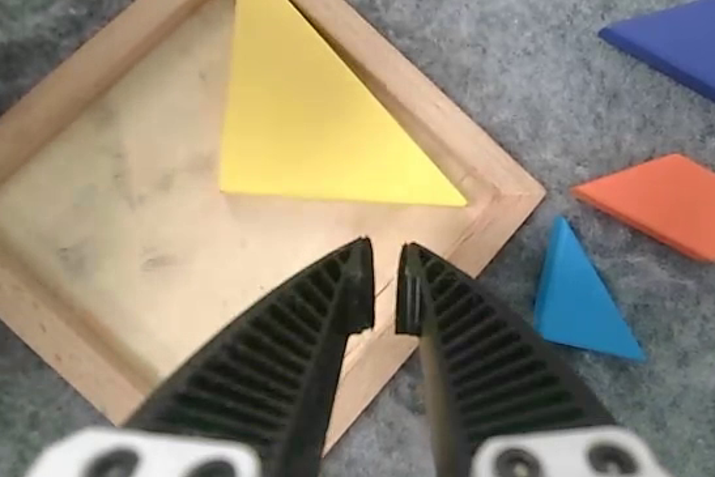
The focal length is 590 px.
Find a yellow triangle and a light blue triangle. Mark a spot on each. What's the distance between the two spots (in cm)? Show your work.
Yellow triangle: pixel (310, 113), depth ≈ 16.4 cm
Light blue triangle: pixel (578, 297), depth ≈ 16.8 cm
Offset across the image ≈ 9.2 cm
Depth offset = 16.8 - 16.4 = 0.4 cm
Distance = sqrt(offset across the image^2 + depth offset^2) = sqrt(9.2^2 + 0.4^2) = 9.2 cm
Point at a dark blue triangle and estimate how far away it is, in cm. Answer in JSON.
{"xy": [702, 50], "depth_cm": 18.7}
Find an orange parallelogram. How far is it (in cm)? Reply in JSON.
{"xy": [689, 208], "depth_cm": 17.7}
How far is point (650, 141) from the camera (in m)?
0.19
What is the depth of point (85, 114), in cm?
16.3
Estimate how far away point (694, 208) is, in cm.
17.7
